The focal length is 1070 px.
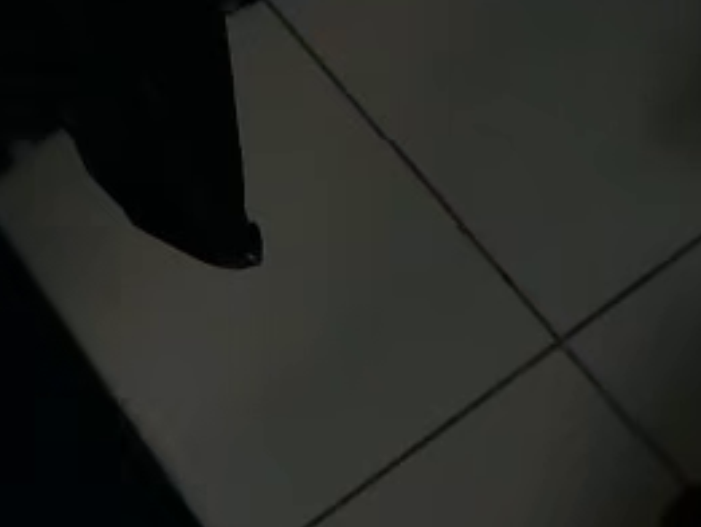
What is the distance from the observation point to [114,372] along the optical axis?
63.7 centimetres

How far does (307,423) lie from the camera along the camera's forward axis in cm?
60.3

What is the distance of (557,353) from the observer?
1.947ft

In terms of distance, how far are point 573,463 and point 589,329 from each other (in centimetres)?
7.8

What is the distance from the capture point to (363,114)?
2.197 ft

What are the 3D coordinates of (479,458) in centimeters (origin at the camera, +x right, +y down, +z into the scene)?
(7.1, 10.8, 57.9)

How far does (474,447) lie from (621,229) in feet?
0.507

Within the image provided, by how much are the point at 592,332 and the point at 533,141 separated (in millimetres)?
125

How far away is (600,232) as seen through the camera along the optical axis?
0.615 meters

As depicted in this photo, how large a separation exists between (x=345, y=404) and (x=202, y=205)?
19.77 inches

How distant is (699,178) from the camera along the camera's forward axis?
61.9 cm

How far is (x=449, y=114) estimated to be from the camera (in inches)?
25.92

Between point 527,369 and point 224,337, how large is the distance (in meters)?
0.178

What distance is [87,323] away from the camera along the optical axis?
0.653 m

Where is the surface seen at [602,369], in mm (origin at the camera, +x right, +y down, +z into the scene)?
(142, 59, 586)

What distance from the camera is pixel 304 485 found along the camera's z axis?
58.9cm

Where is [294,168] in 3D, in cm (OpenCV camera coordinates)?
(-3.3, -5.7, 66.4)

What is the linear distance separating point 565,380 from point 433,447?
0.083 meters
